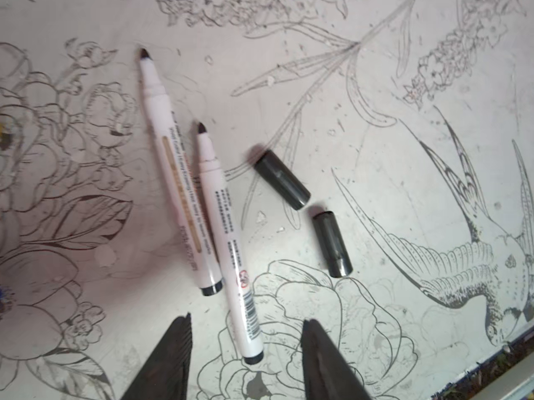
The gripper is lined up with the black cap @ (x=270, y=167) once it moves 16 millimeters right and 21 millimeters up.
The distance between the lens and the white pen @ (x=226, y=229) is 150 millimeters.
Moving straight along its axis, the tool tip reaches the level of the black cap @ (x=270, y=167) after 78 millimeters.
The arm's lateral step to align the jaws with the white pen @ (x=226, y=229) is 9 millimeters left.
